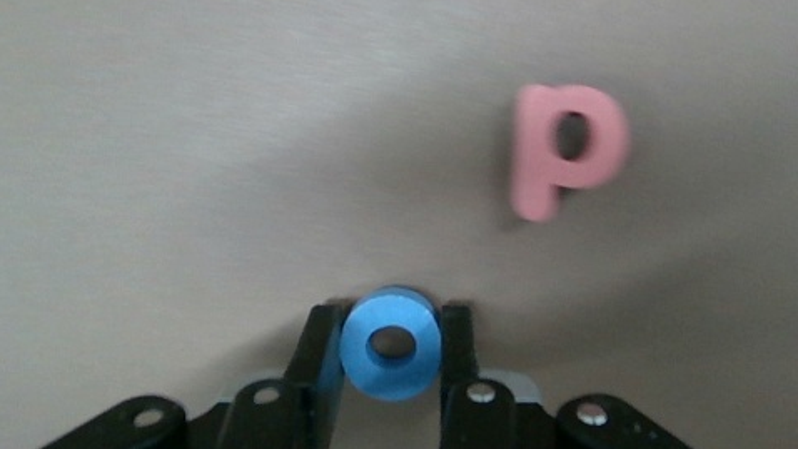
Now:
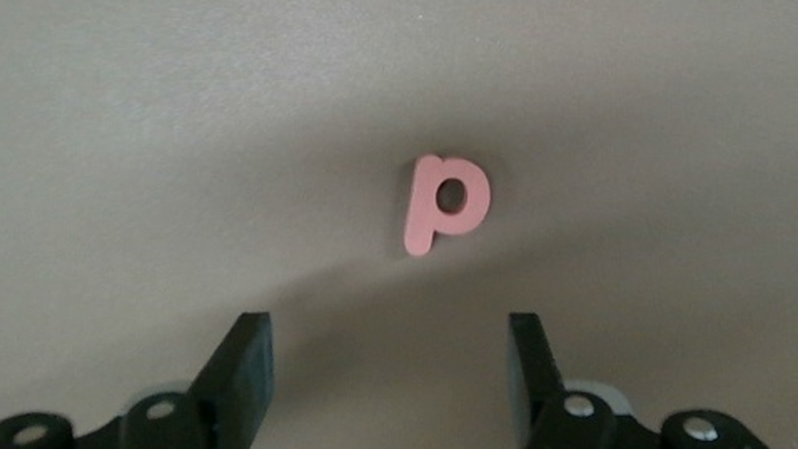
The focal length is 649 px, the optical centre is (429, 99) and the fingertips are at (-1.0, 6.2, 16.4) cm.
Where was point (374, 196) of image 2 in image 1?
[474, 153]
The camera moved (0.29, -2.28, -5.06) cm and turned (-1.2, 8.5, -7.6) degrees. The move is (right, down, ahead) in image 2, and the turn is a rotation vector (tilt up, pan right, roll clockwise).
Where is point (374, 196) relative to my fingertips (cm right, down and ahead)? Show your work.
Same point in image 1: (474, 153)
Lens distortion: small
With the camera's turn undone = (474, 153) rotated by (1.2, -8.5, 7.6) degrees = (371, 139)
Parallax in y = 139 - 196 = -57 px
Pixels from centre = 139 - 99 = 40 px
Depth = (focal length * move down - pixels from centre * move ahead) / parallax = (649 * (-2.28) - 40 * (-5.06)) / (-57) = (-1479.72 - (-202.4)) / (-57) = -1277.32 / (-57) = 22.4 cm
Right of the camera = (x - centre x) * depth / focal length = (374 - 429) * 22.4 / 649 = -1.9 cm
Down from the camera = (y - centre y) * depth / focal length = (196 - 99) * 22.4 / 649 = 3.3 cm
Offset = (right, down, depth) - fingertips = (-1.9, 3.3, 22.4) - (-1.0, 6.2, 16.4) = (-0.9, -2.9, 6.0) cm
Would the fingertips close on that exact spot? no
